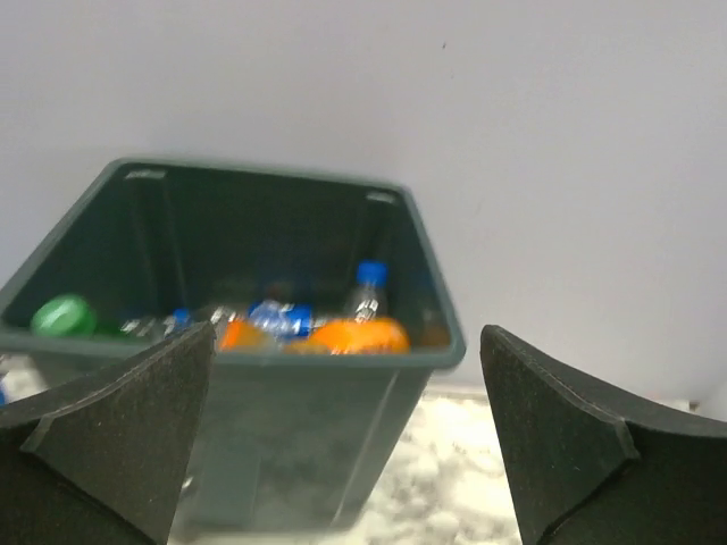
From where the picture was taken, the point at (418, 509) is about 0.564 m away.
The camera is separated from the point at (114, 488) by 0.090 m.
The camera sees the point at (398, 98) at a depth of 0.456 m.
